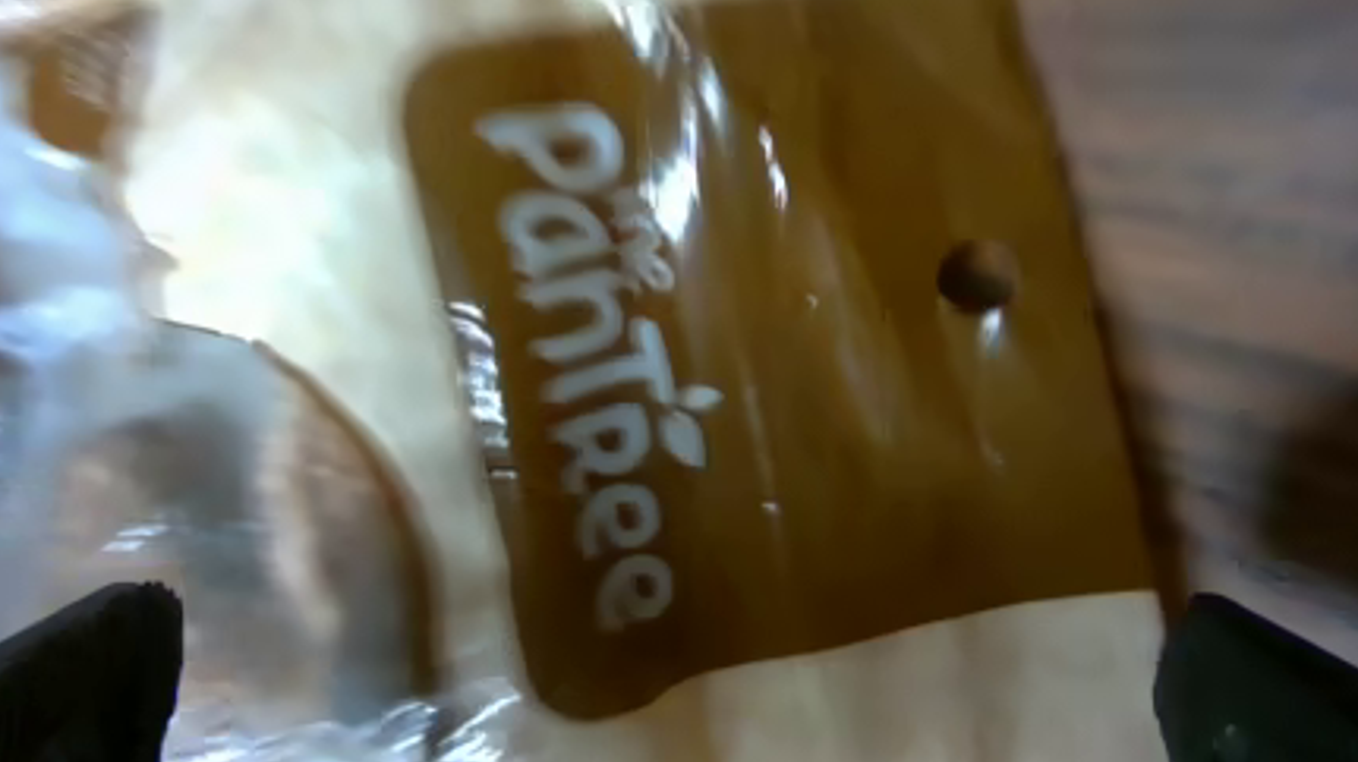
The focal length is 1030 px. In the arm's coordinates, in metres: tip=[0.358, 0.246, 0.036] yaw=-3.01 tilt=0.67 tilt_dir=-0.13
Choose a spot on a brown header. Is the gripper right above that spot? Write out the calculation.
Brown header: at (732, 369)
Going straight down, the gripper lands at: (839, 511)
Gap right in the picture ≈ -0.014 m
Gap up in the picture ≈ 0.015 m
Picture right, in the arm's axes = (cos(yaw), sin(yaw)) = (cos(-3.01), sin(-3.01)) = (-0.991, -0.131)
Picture up, in the arm's axes = (-sin(yaw), cos(yaw)) = (0.131, -0.991)
Move = gap right * picture right + gap up * picture up = -0.014 * (-0.991, -0.131) + 0.015 * (0.131, -0.991) = (0.016, -0.013) m
New position = tip + move = (0.358, 0.246) + (0.016, -0.013) = (0.374, 0.233) m
Length of the move = sqrt(0.016^2 + (-0.013)^2) = 0.021 m
Lined up (within 0.02 m)? 0.021 >= 0.02, so no
